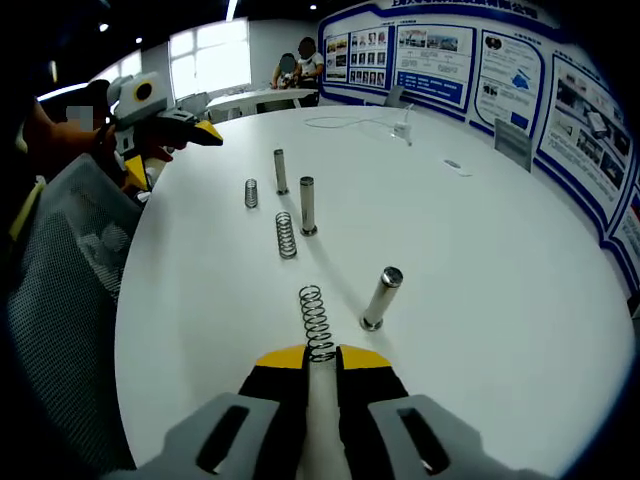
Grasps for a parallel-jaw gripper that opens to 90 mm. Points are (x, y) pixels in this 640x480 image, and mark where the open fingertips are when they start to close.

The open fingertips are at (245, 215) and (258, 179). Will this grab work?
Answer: Yes

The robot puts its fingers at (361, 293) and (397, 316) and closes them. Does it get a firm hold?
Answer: Yes

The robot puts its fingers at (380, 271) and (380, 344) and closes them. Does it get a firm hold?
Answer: Yes

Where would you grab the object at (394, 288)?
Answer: [[339, 327], [413, 285]]

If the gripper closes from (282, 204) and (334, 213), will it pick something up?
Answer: Yes

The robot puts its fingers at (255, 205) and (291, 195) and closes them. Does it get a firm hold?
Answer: No

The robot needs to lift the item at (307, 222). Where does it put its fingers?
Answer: [[288, 214], [326, 203]]

